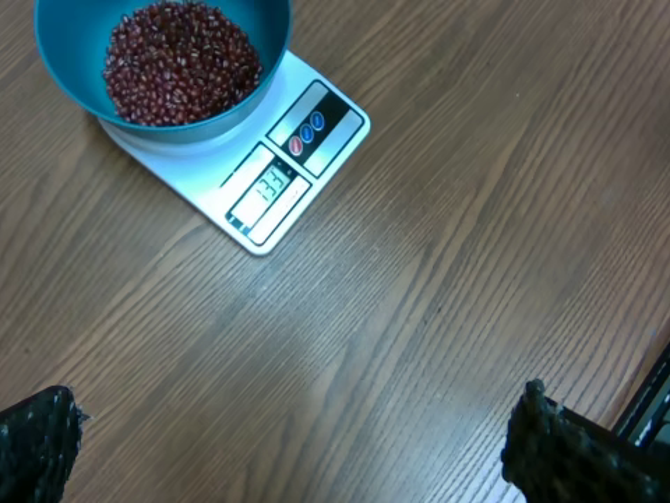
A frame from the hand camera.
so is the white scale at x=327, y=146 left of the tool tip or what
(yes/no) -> no
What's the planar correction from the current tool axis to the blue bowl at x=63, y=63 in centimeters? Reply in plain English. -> The move is 15.7 cm to the left and 5.3 cm up.
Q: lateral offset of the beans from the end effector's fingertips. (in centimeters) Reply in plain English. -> From here, 9.0 cm to the left.
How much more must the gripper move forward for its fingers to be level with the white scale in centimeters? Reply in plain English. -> Close to 30.5 cm.
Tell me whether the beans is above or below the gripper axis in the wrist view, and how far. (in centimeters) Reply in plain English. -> Moving 5.0 cm up aligns it.
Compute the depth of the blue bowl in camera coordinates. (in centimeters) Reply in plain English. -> Maybe 29.8 cm.
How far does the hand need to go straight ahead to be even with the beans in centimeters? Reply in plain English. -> 29.4 cm.
